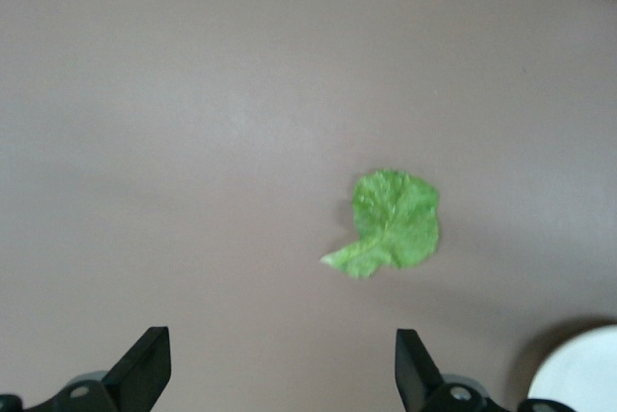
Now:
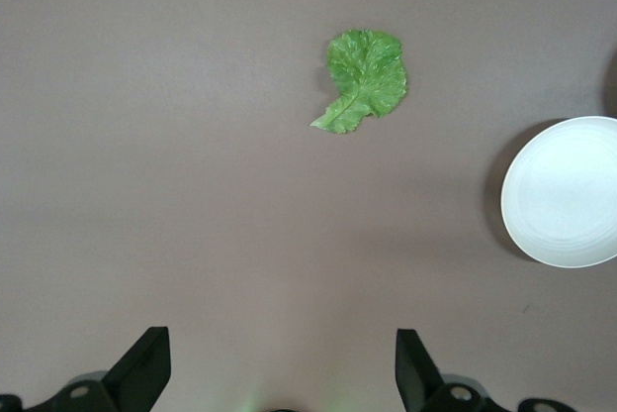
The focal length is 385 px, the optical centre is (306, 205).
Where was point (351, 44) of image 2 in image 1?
[383, 184]
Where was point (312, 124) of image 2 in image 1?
[324, 259]
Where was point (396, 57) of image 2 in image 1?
[431, 209]
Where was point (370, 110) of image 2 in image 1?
[391, 259]
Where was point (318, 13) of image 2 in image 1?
[354, 143]
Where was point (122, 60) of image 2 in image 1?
[134, 146]
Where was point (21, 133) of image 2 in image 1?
[13, 195]
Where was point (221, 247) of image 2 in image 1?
[194, 367]
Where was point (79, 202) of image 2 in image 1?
[53, 281]
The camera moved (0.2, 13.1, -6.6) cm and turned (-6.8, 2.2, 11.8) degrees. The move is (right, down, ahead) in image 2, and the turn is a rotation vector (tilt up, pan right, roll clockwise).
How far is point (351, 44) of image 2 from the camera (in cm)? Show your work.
In image 1: (383, 184)
Lens distortion: small
Without the rotation = (383, 184) rotated by (6.8, -2.2, -11.8) degrees = (358, 124)
Parallax in y = 124 - 44 = 80 px
Pixels from centre = 124 - 205 = -81 px
Depth = (focal length · move down - pixels from centre · move ahead) / parallax = (385 · 13.1 - (-81) · (-6.6)) / 80 = (5043.5 - 534.6) / 80 = 4508.9 / 80 = 56.4 cm
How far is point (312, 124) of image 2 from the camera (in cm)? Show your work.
In image 1: (324, 259)
Lens distortion: small
Without the rotation = (324, 259) rotated by (6.8, -2.2, -11.8) degrees = (315, 210)
Parallax in y = 210 - 124 = 86 px
Pixels from centre = 210 - 205 = 5 px
Depth = (focal length · move down - pixels from centre · move ahead) / parallax = (385 · 13.1 - 5 · (-6.6)) / 86 = (5043.5 - (-33)) / 86 = 5076.5 / 86 = 59.0 cm
